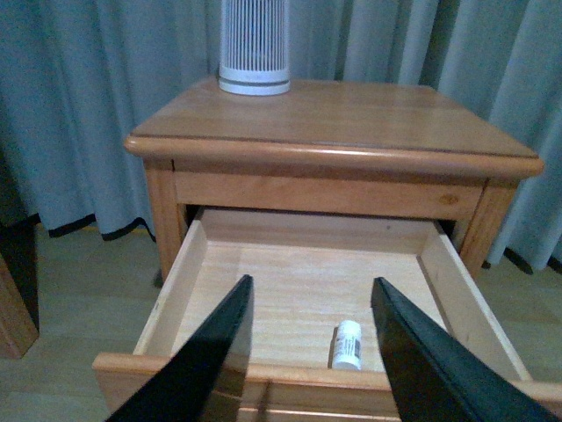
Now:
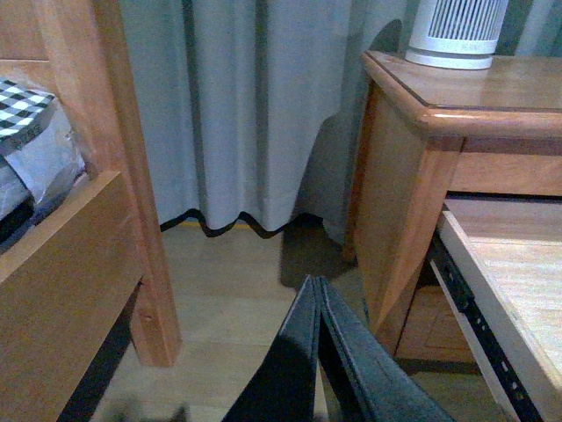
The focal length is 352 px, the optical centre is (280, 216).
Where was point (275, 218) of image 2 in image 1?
hidden
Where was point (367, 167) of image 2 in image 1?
hidden
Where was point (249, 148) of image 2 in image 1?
hidden
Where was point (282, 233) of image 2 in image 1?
hidden
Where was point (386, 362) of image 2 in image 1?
on the gripper
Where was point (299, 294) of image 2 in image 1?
on the gripper
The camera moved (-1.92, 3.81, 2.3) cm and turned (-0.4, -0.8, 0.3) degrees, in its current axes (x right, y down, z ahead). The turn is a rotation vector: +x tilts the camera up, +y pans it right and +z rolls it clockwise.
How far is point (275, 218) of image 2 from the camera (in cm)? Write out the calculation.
In image 1: hidden, so can't triangulate
Depth by eye ~ 96.1 cm
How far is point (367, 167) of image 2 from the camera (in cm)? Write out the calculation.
In image 1: hidden, so can't triangulate
Depth by eye ~ 65.8 cm
